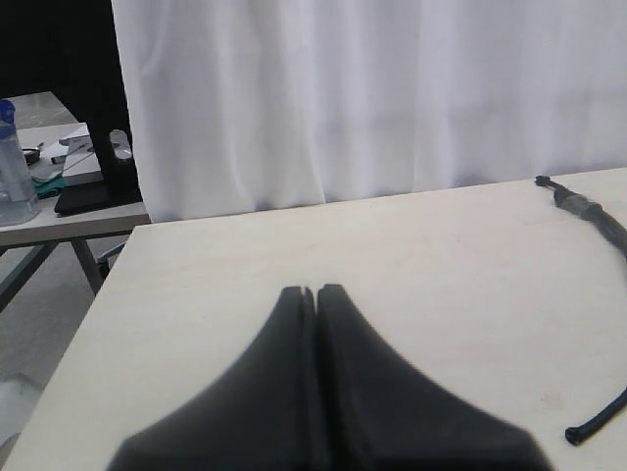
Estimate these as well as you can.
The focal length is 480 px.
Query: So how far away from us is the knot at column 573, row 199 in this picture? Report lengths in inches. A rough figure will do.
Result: It's 24 in away.
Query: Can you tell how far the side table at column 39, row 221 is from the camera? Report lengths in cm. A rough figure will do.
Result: Its depth is about 77 cm.
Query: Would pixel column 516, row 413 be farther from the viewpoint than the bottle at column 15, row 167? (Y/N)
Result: N.
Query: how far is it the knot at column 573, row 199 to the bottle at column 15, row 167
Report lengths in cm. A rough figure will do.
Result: It's about 83 cm.
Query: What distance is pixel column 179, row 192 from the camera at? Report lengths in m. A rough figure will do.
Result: The depth is 0.69 m.
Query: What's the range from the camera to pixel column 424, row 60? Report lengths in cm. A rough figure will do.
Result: Looks like 63 cm.
